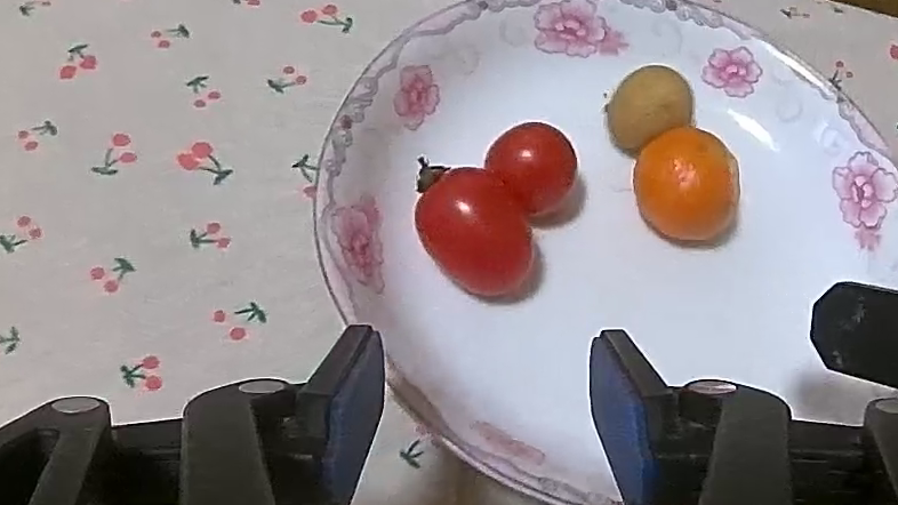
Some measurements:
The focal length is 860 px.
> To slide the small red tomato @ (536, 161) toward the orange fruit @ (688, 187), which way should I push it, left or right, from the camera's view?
right
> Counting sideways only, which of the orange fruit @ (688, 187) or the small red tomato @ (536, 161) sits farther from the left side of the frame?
the orange fruit
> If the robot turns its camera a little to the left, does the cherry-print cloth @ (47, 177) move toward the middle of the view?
yes
